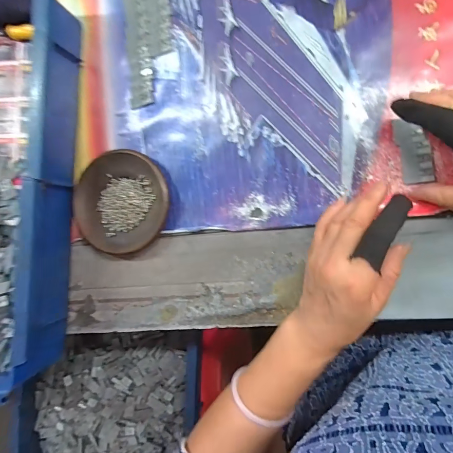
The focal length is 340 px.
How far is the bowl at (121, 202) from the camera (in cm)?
38.1
